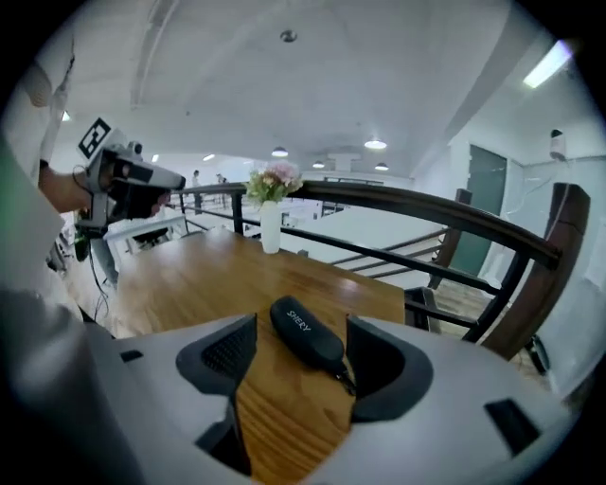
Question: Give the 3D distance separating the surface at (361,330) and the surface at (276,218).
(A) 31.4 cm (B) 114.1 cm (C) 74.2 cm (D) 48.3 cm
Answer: (D)

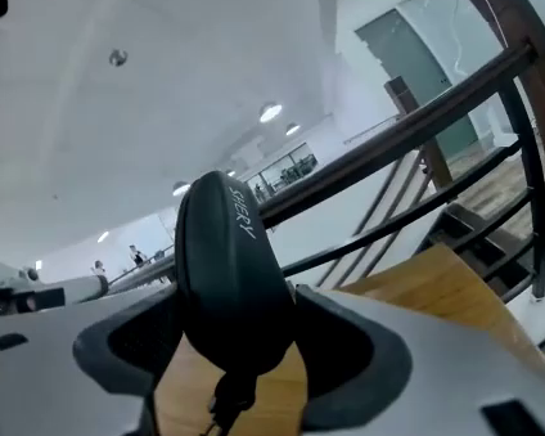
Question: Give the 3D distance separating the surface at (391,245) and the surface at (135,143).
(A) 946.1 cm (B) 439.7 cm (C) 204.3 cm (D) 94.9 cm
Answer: (B)

